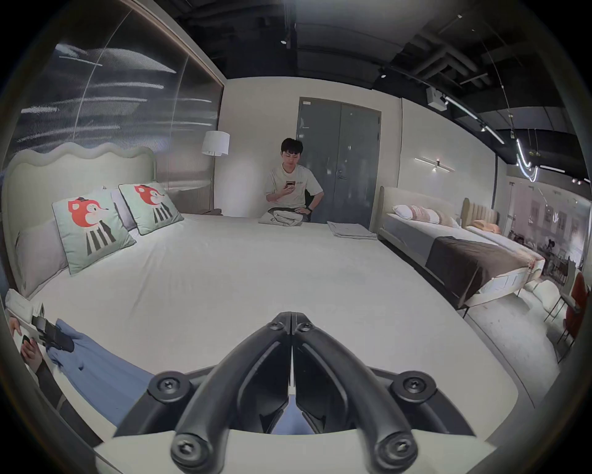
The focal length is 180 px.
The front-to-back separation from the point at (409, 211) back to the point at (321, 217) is 638mm.
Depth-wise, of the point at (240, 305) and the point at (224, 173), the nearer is the point at (240, 305).
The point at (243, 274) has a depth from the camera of 564mm.
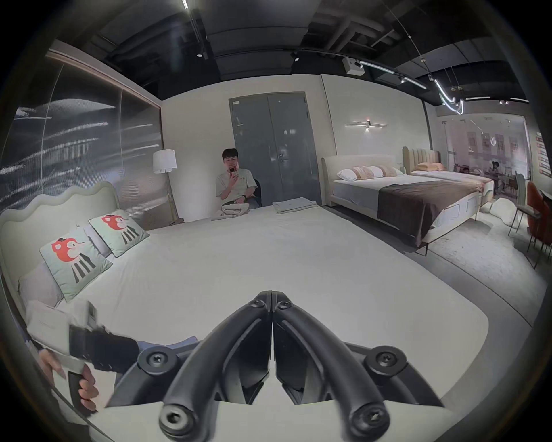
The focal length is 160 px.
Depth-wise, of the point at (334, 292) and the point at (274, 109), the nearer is the point at (334, 292).
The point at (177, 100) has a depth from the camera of 2201mm.
